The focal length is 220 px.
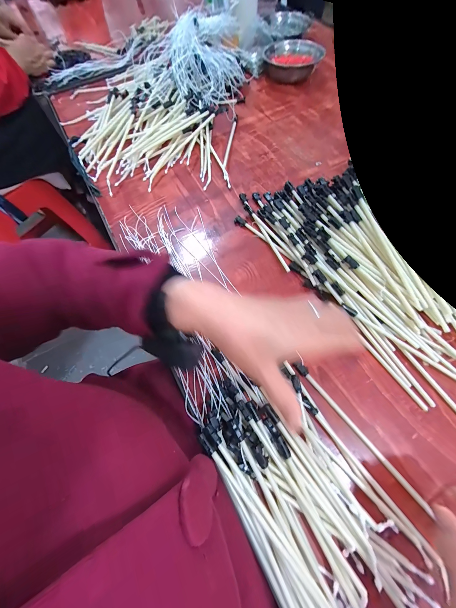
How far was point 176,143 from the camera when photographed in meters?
0.501

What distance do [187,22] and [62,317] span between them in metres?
0.709

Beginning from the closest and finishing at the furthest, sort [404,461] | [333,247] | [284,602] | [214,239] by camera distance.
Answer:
[284,602], [404,461], [333,247], [214,239]

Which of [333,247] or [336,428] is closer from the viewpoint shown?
[336,428]

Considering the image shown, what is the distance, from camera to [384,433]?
280 millimetres

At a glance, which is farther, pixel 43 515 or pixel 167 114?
pixel 167 114

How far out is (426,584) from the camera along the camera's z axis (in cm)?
22.2

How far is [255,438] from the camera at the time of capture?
258mm

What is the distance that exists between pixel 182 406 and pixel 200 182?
43.3 centimetres

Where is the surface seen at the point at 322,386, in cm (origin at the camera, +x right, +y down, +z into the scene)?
(13.1, 11.4, 30.7)

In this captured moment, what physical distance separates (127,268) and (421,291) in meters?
0.378

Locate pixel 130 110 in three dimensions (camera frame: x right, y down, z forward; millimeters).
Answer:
(-224, -444, 510)

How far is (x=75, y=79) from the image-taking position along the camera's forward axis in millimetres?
686

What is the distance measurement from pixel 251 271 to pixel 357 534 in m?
0.343

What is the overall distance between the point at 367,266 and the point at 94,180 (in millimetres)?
573

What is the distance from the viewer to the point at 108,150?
501 millimetres

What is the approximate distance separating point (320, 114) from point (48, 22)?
3.472 feet

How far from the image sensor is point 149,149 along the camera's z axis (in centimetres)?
48.6

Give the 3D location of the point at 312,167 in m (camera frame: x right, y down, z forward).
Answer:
(0.183, -0.295, 0.482)

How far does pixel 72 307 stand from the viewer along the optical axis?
0.804 ft

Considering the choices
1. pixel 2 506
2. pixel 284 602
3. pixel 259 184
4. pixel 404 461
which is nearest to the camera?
pixel 2 506

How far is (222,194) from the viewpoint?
459 millimetres

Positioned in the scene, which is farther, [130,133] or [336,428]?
[130,133]
